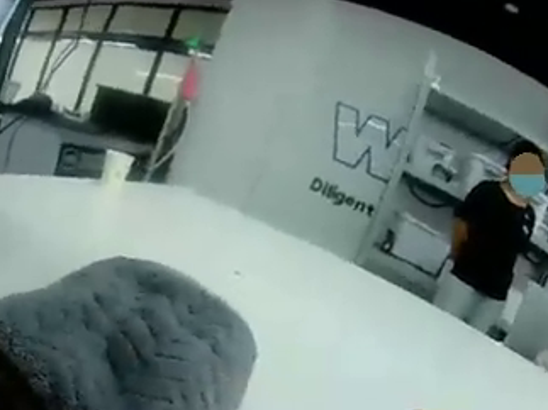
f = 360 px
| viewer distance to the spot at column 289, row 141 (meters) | 2.82 |
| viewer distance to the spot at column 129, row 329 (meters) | 0.19 |
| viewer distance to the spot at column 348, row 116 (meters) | 2.75 |
